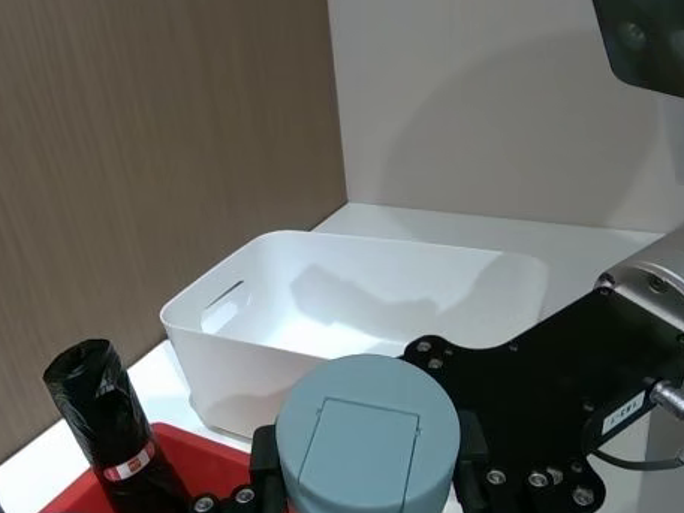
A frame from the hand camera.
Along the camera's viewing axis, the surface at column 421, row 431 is 159mm out.
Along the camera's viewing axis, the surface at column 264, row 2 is 732mm out.
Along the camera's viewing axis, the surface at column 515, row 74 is 763mm out.
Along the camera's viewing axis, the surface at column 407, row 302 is 612mm out.
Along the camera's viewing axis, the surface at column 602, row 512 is 421mm out.
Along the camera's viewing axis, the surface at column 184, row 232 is 682mm out.
